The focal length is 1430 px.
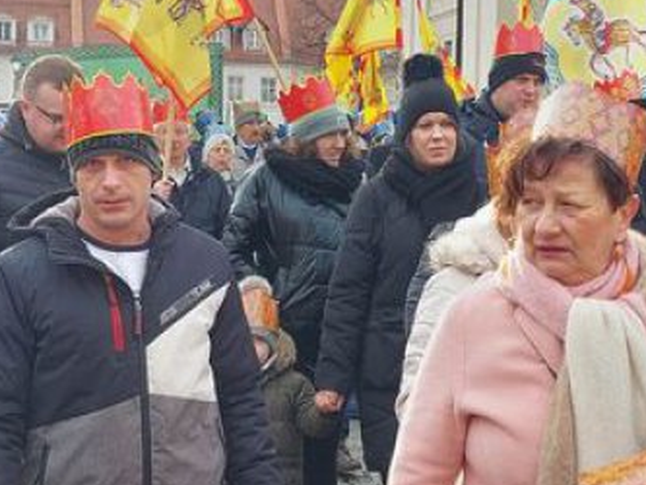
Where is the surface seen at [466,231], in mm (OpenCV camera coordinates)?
(374, -28, 3715)

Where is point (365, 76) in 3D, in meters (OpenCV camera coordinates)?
(0.43, -1.66, 14.24)

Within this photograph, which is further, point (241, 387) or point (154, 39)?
point (154, 39)

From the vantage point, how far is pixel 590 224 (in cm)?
277

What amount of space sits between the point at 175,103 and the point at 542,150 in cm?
458

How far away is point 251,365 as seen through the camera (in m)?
3.74

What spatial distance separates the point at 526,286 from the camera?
107 inches

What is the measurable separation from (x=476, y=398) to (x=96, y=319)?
1.12 m

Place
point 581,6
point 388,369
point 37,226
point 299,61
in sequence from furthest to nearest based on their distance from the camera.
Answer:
point 299,61 > point 581,6 > point 388,369 > point 37,226

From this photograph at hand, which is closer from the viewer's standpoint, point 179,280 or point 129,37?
point 179,280

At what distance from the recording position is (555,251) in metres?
2.77

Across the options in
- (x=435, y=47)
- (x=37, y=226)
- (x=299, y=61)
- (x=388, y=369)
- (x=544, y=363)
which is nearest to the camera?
(x=544, y=363)

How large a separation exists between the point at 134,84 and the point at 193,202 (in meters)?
3.51

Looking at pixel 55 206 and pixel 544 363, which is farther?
pixel 55 206

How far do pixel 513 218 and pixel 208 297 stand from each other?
36.8 inches

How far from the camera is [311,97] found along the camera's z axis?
6.20 metres

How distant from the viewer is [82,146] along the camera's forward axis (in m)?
3.68

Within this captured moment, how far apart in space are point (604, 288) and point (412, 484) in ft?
1.74

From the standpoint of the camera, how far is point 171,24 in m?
7.35

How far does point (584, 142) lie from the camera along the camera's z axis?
2803 mm

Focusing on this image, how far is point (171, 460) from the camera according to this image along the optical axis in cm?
345

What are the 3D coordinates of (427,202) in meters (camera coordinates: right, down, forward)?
(0.38, -0.14, 5.16)

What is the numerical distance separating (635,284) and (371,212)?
242 cm
